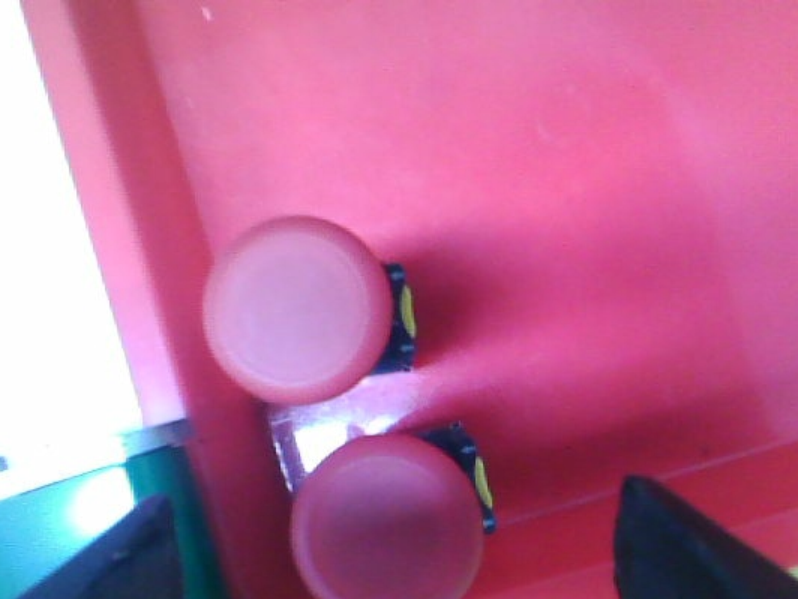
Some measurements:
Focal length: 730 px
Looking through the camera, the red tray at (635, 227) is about 0.203 meters away.
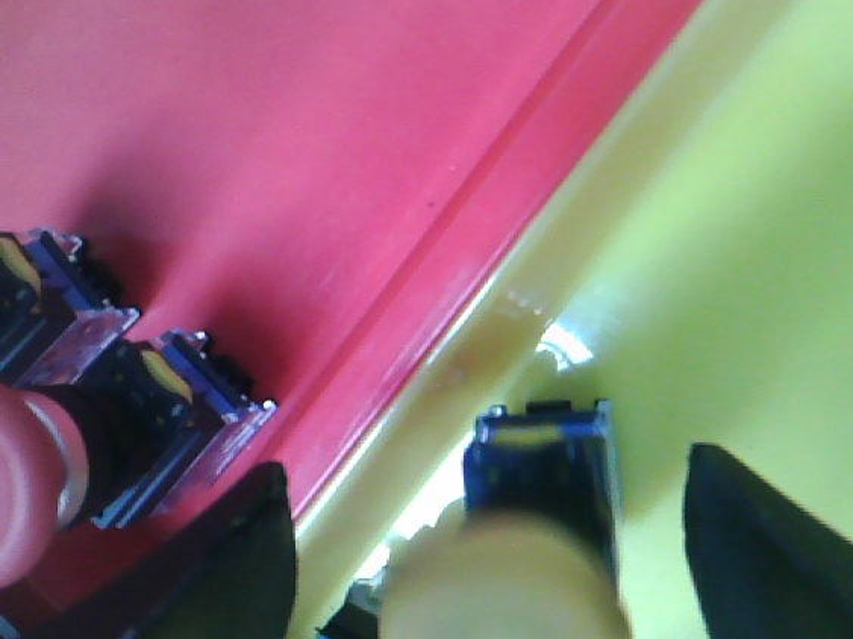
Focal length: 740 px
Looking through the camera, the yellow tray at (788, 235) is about 0.168 meters away.
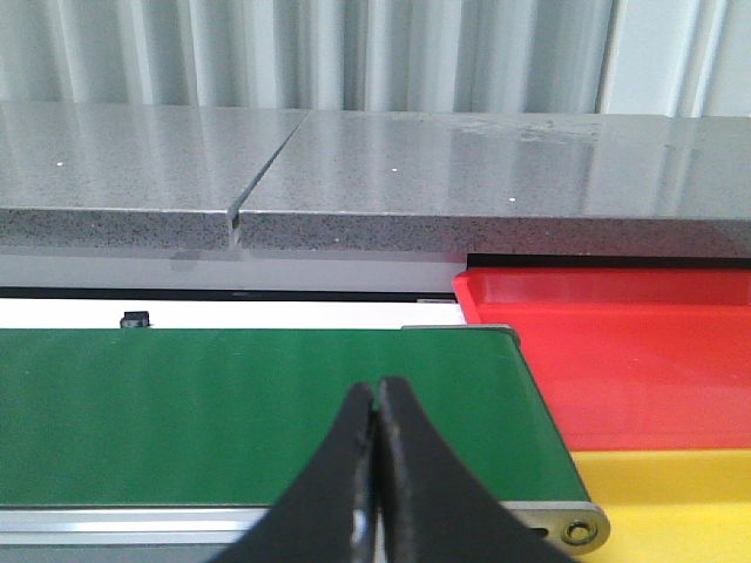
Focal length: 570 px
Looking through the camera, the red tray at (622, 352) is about 0.479 meters away.
